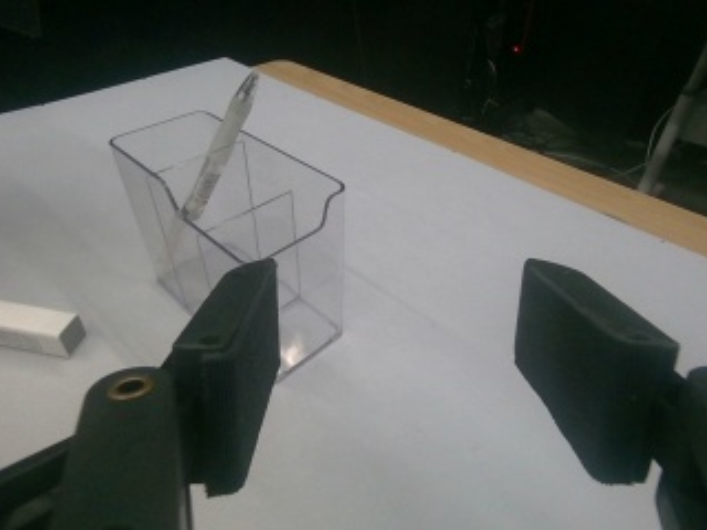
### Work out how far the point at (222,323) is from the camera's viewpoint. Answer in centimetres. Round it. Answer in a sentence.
In camera coordinates, the point at (222,323) has a depth of 7 cm.

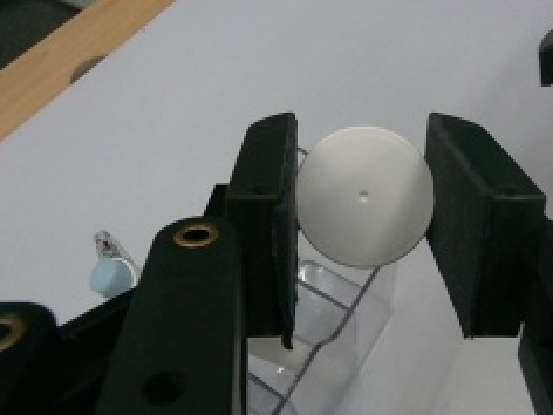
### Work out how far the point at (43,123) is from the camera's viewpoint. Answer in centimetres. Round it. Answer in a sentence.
In camera coordinates, the point at (43,123) has a depth of 40 cm.

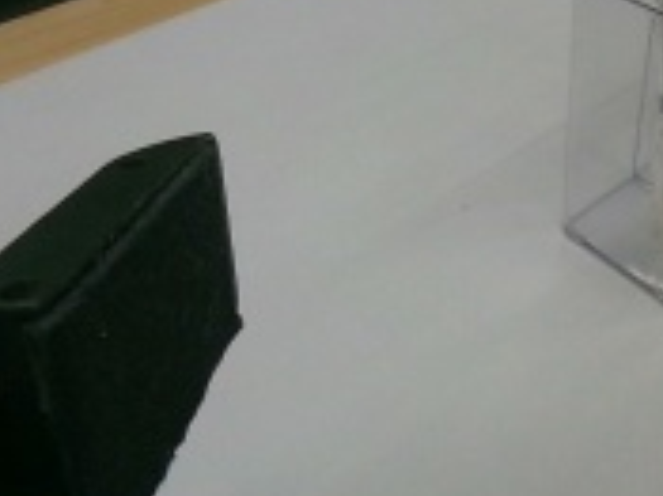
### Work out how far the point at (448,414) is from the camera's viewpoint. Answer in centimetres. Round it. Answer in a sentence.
In camera coordinates, the point at (448,414) has a depth of 25 cm.

